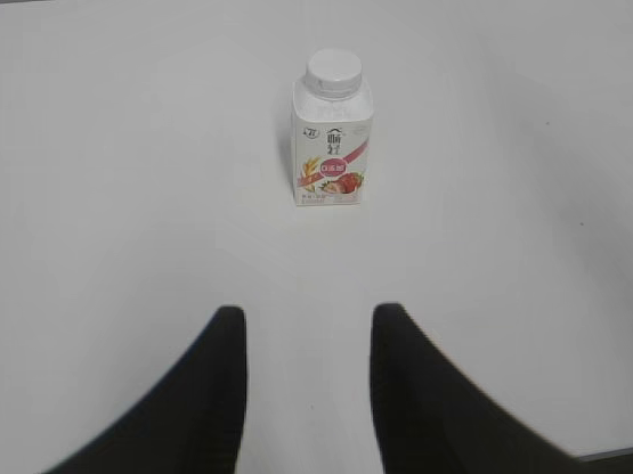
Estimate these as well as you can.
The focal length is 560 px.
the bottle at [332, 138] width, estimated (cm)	5.4
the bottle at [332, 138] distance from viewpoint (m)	0.387
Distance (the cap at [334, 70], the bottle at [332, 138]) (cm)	4.8
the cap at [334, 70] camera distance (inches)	14.4
